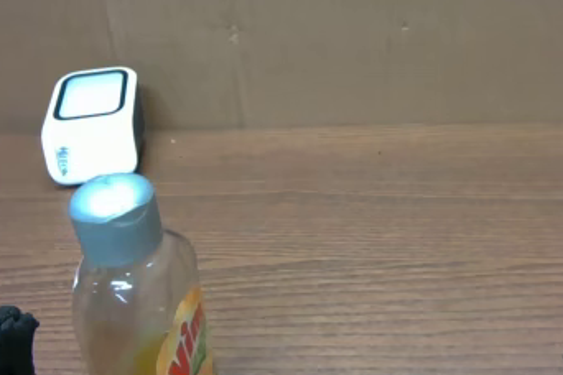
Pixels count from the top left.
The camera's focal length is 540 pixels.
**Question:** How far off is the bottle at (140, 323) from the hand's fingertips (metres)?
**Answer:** 0.130

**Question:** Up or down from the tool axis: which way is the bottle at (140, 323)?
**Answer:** down

